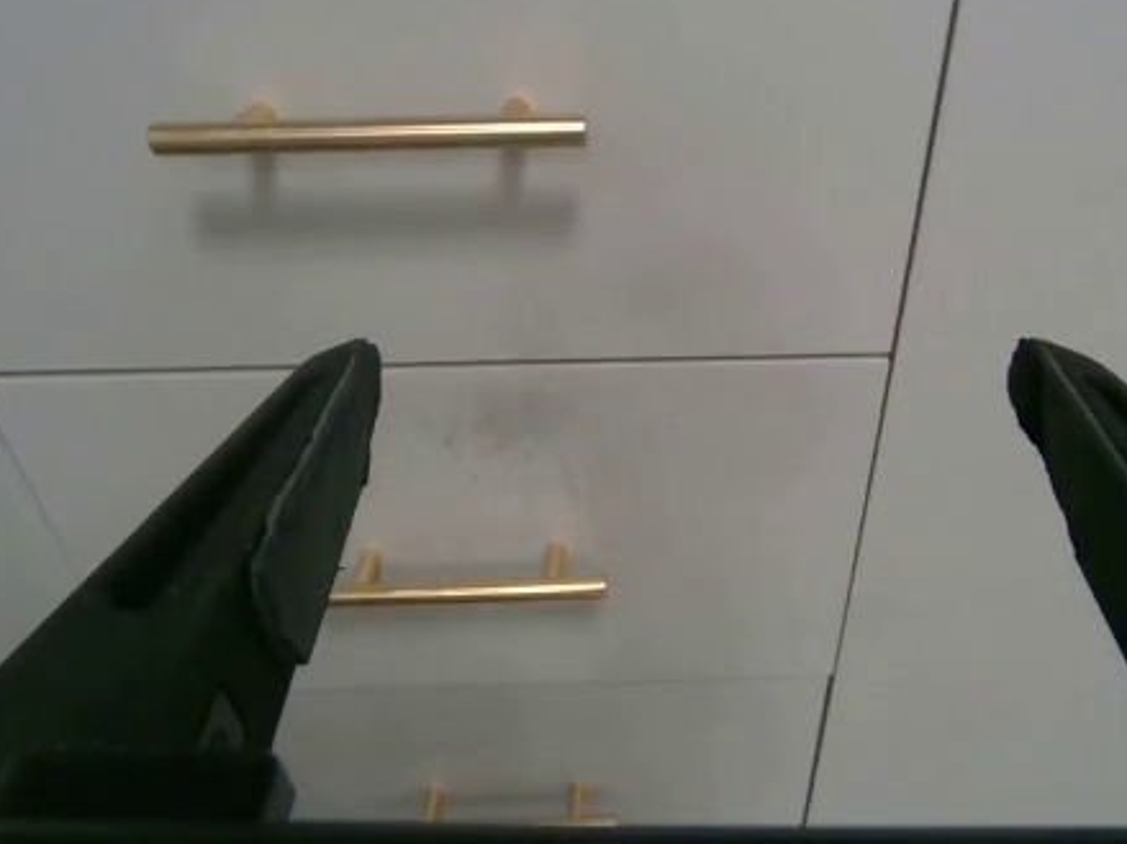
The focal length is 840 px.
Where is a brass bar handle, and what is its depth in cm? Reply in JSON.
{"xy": [432, 796], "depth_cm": 58.5}
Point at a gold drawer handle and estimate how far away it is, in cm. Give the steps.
Position in the image: (258, 134)
Edges: (149, 130), (586, 121)
Apparent size = sqrt((586 - 149)^2 + (130 - 121)^2) = 437 px
True size ≈ 14.7 cm
Distance from the camera = focal length * true size / apparent size = 840 * 14.7 / 437 = 28.3 cm
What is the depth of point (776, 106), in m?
0.308
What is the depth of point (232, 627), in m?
0.082
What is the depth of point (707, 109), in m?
0.306
